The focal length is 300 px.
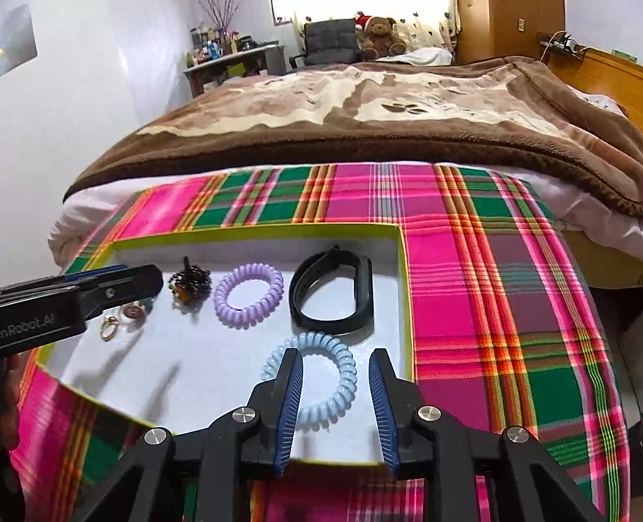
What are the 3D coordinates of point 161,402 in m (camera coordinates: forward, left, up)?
(0.153, 0.103, -0.088)

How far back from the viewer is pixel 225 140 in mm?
513

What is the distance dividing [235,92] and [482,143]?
1.172 meters

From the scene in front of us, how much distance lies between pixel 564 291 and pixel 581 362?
2.36 inches

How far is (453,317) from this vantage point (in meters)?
0.173

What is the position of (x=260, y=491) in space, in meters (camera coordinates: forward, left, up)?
(0.113, 0.032, -0.114)

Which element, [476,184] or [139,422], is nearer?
[139,422]

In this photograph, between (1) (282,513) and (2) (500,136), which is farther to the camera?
(2) (500,136)

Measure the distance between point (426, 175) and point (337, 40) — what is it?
227.2 cm

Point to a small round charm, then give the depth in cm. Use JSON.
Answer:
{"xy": [135, 312], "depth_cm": 20.2}

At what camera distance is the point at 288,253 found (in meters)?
0.223

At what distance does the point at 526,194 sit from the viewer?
0.839 ft

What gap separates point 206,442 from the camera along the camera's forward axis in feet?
0.203

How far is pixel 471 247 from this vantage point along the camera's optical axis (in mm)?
215

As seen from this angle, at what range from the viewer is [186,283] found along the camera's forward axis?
8.00 inches

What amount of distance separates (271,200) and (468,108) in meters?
0.791

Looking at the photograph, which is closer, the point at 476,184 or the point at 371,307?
the point at 371,307

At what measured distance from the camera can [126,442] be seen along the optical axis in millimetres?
134

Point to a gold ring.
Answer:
(108, 329)
